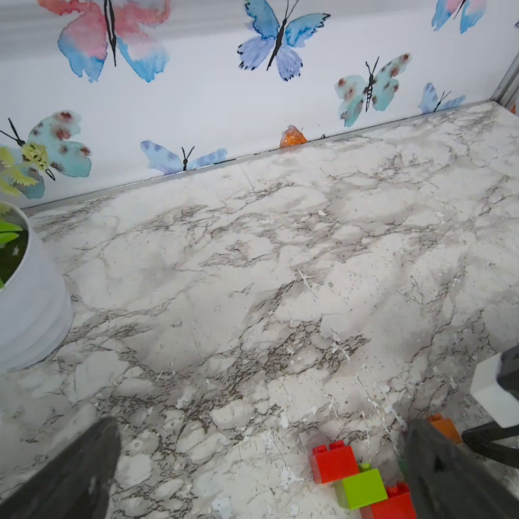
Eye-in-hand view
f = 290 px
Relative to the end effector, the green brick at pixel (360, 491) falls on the right.
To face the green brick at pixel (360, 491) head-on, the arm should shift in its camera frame down.
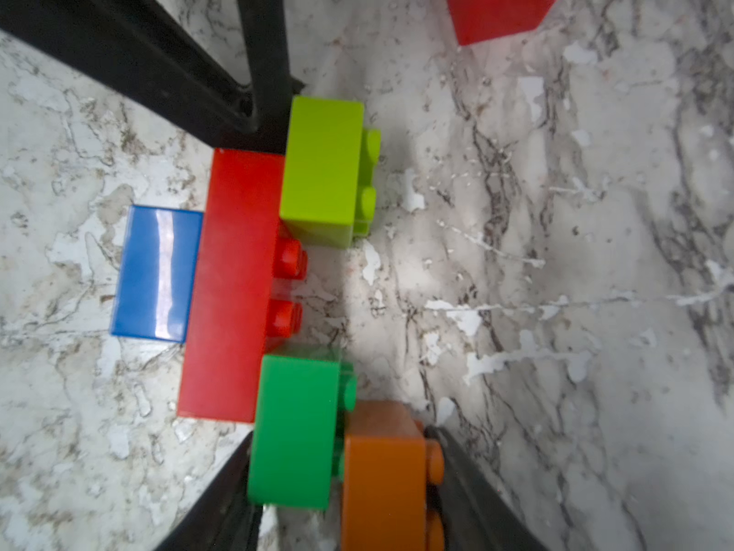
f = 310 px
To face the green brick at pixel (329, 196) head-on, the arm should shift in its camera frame up.
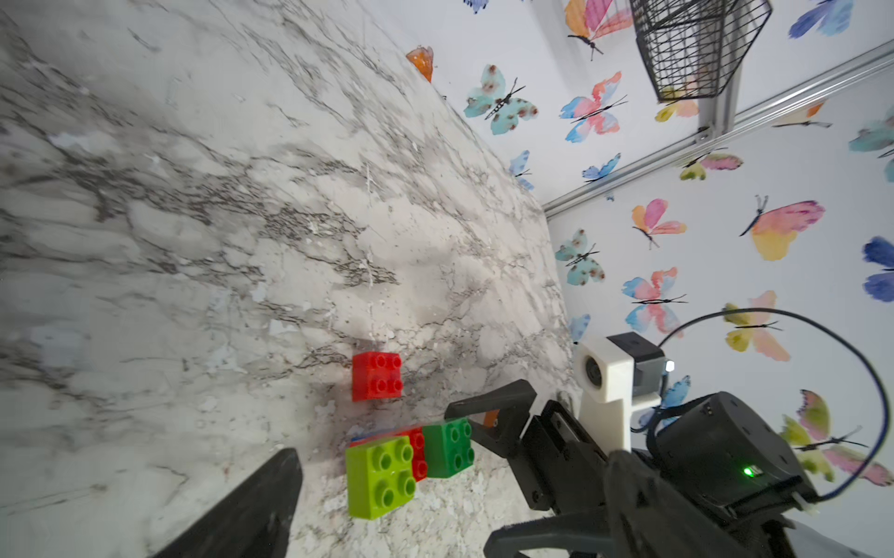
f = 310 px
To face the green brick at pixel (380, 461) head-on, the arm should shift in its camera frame down.
